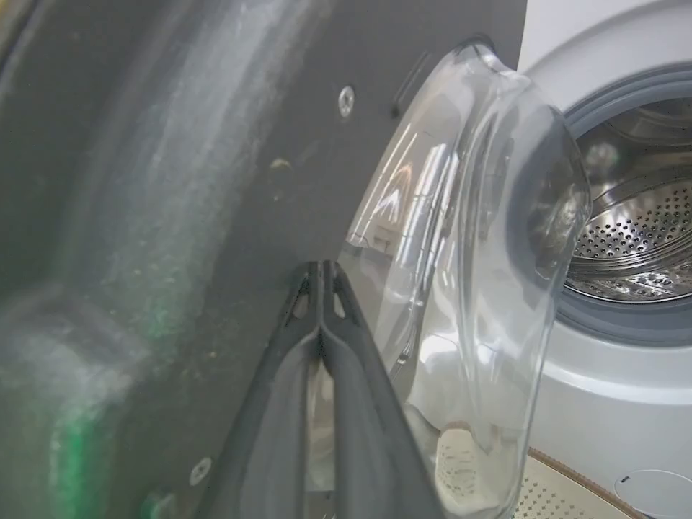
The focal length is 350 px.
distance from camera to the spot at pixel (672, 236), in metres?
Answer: ~0.646m
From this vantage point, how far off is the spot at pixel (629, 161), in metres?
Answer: ~0.660m
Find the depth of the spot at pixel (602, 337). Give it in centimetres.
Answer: ~49.4cm
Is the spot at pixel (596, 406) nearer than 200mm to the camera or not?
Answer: no
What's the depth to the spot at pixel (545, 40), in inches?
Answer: ~14.6in
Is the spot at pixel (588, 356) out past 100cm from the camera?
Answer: no
